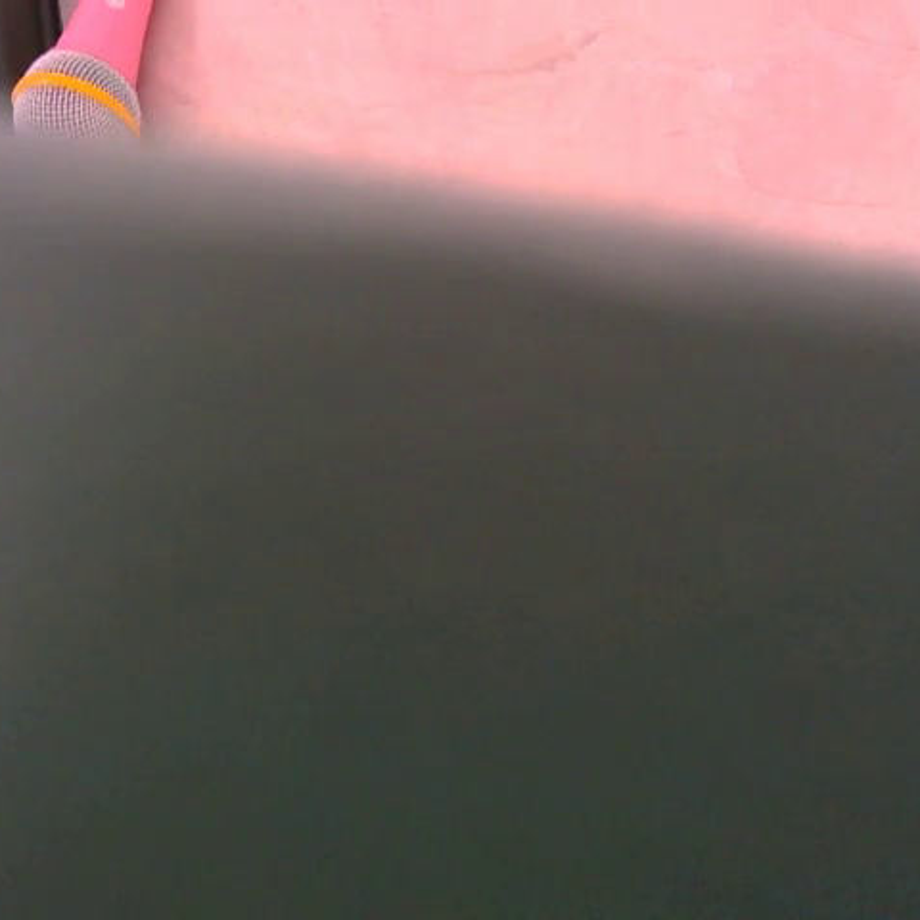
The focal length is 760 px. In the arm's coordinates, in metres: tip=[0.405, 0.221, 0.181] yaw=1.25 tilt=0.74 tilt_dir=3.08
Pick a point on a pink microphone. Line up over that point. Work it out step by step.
Pink microphone: at (89, 60)
Where the gripper would land: (563, 688)
Error right in the picture ≈ -0.183 m
Error up in the picture ≈ 0.258 m
Picture right, in the arm's axes = (cos(yaw), sin(yaw)) = (cos(1.25), sin(1.25)) = (0.315, 0.949)
Picture up, in the arm's axes = (-sin(yaw), cos(yaw)) = (-0.949, 0.315)
Move = error right × picture right + error up × picture up = -0.183 × (0.315, 0.949) + 0.258 × (-0.949, 0.315) = (-0.302, -0.092) m
New position = tip + move = (0.405, 0.221) + (-0.302, -0.092) = (0.103, 0.129) m
Distance to move = √((-0.302)² + (-0.092)²) = 0.316 m
Lined up before moving (within 0.02 m)? 0.316 ≥ 0.02, so no
